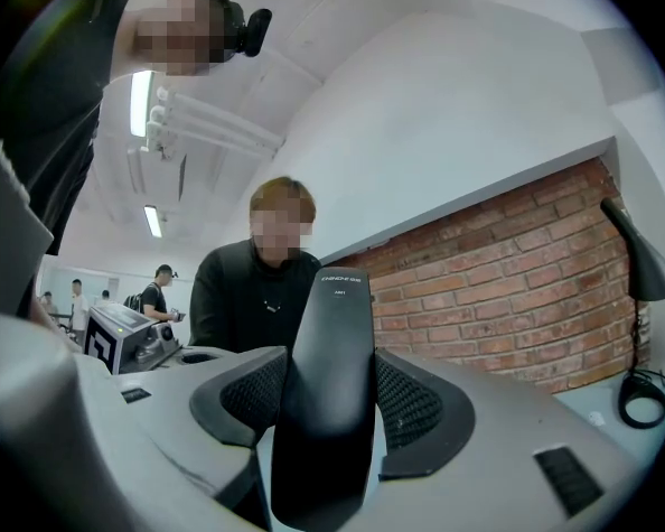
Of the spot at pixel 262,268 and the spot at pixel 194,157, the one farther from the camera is the spot at pixel 194,157.
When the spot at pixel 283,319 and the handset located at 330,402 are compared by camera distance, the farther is the spot at pixel 283,319.
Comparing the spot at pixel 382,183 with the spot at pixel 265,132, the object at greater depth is the spot at pixel 265,132.
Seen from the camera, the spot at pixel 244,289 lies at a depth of 506 millimeters.
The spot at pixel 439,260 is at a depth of 566 millimeters.
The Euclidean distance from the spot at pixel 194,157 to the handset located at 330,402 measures 2782 millimeters.
